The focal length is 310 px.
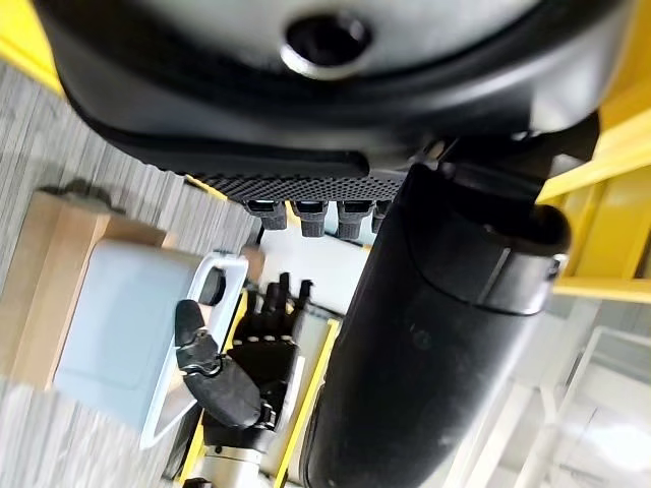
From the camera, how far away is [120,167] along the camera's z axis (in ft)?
3.415

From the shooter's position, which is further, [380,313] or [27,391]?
[27,391]

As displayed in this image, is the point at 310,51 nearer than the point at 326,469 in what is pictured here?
Yes

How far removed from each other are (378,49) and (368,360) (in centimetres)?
7.6

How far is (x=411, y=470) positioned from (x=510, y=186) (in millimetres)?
88

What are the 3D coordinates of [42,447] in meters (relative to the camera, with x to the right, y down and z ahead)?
(-1.056, 0.686, 1.075)

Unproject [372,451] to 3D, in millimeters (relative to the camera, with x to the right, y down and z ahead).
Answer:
(11, 62, 98)

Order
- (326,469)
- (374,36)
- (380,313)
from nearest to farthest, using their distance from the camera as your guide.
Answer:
(374,36) → (380,313) → (326,469)

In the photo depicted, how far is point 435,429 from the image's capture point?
0.089 metres

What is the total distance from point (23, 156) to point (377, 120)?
1042 mm

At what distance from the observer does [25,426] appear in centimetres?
97.4

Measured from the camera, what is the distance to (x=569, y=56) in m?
0.036

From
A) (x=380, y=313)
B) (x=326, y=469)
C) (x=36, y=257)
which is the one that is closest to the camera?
(x=380, y=313)

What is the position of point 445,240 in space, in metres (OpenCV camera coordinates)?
(0.025, -0.004, 0.073)

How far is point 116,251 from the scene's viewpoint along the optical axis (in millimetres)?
820

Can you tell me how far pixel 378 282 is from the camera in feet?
0.284

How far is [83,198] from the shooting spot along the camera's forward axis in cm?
86.2

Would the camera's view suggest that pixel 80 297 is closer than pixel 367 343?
No

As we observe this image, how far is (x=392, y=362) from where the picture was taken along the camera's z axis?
8.7cm

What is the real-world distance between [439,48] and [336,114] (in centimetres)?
1.6

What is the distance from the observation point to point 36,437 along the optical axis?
1.033 meters

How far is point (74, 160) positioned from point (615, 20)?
3.793 ft
